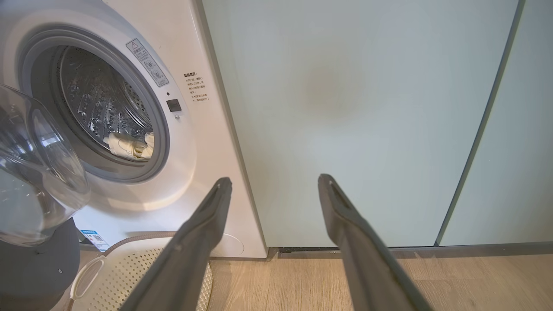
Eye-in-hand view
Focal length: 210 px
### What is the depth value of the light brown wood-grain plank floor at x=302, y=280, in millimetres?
about 559 mm

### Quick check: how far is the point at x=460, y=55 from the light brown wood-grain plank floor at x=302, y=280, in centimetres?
about 58.0 cm

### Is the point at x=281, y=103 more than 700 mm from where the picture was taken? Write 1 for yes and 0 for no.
0

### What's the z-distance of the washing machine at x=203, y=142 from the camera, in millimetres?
about 403 mm

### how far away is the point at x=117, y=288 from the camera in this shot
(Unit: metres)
about 0.555 m

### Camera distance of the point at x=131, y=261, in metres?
about 0.586 m

